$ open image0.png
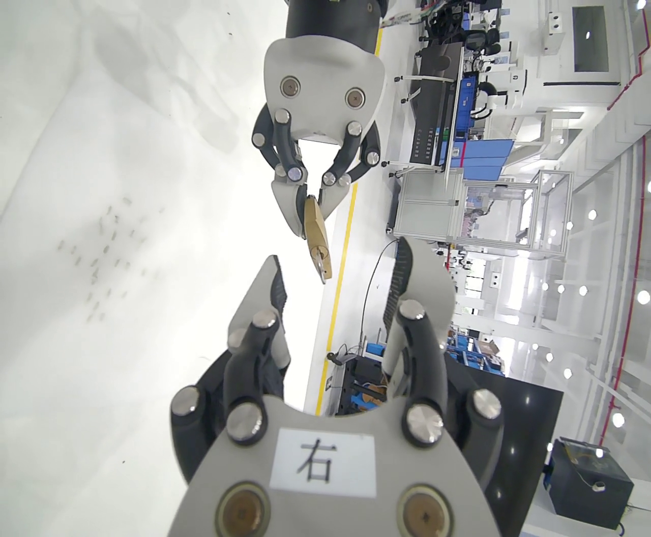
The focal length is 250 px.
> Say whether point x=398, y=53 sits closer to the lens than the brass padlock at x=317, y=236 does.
No
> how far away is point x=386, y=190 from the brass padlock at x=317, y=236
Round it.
11 feet
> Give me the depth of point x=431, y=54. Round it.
11 feet
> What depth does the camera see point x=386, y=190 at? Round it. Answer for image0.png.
11 feet
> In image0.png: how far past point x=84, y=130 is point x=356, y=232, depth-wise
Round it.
8 feet
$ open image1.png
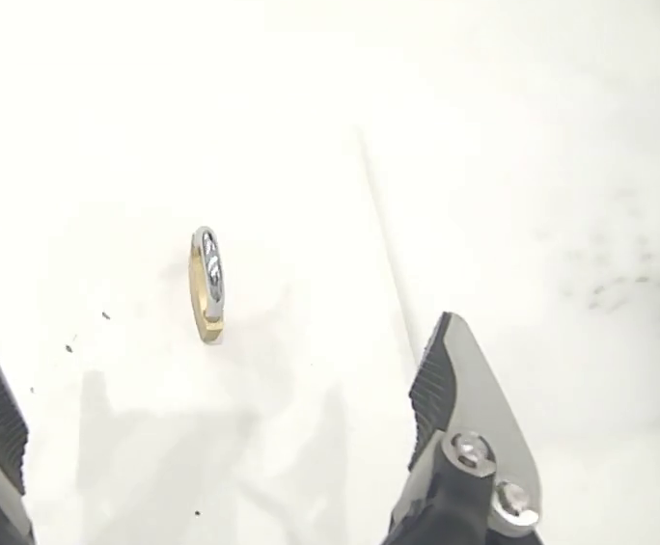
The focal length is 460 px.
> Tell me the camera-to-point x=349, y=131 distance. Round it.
1 foot
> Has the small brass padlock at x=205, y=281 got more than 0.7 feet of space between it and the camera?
No
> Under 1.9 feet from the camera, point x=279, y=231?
Yes
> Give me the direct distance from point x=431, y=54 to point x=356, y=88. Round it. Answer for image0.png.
15 feet
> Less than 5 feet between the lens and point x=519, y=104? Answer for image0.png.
No
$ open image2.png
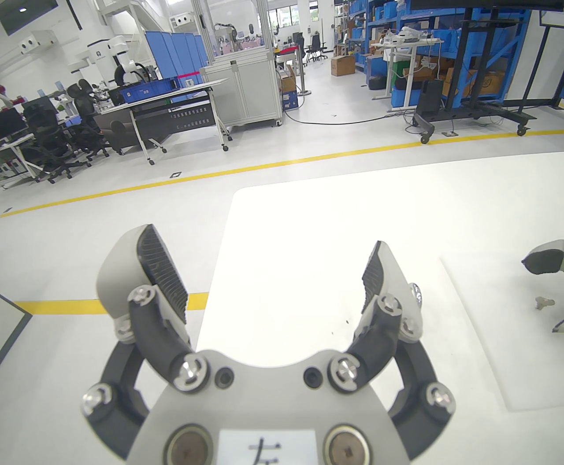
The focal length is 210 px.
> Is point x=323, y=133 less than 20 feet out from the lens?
Yes
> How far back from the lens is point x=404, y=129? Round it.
8 feet
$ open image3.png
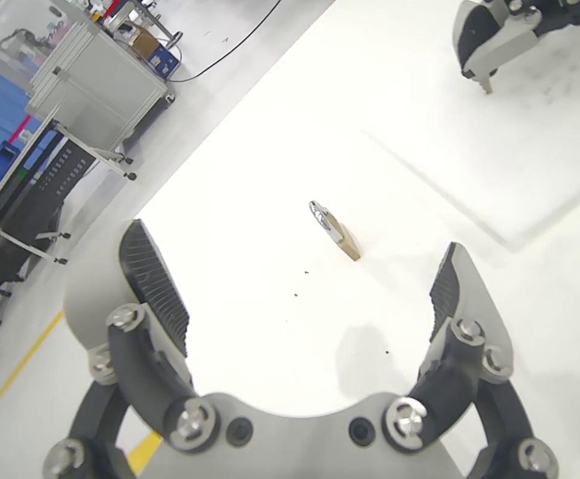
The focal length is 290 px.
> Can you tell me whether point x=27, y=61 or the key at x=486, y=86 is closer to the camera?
The key at x=486, y=86
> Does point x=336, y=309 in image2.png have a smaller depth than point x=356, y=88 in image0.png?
No
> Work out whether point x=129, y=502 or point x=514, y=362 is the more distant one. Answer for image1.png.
Point x=514, y=362
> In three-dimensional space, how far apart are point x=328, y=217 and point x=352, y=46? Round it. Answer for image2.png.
24 feet
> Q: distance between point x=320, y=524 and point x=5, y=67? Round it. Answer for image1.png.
1 foot
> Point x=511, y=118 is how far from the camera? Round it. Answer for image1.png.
1 foot
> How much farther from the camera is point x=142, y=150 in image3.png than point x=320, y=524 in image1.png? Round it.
9 feet
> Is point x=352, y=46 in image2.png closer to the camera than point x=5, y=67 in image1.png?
No
